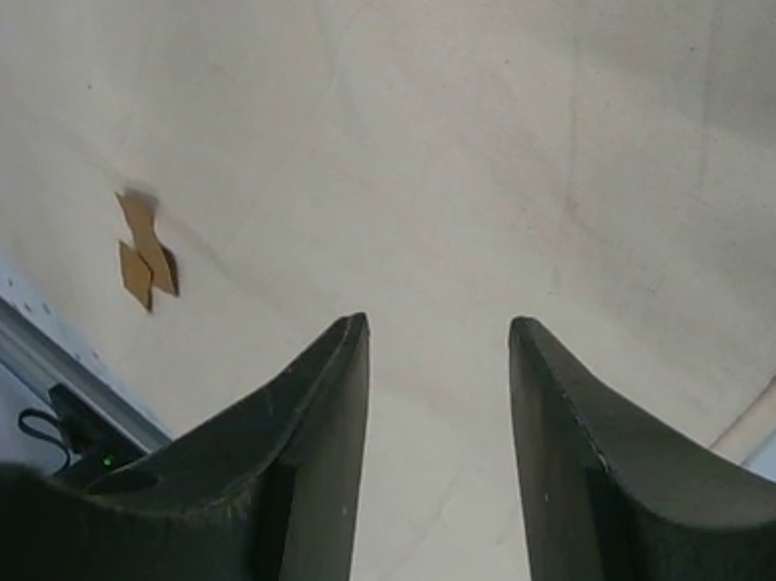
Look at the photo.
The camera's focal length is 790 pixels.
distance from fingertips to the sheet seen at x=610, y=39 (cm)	8.5
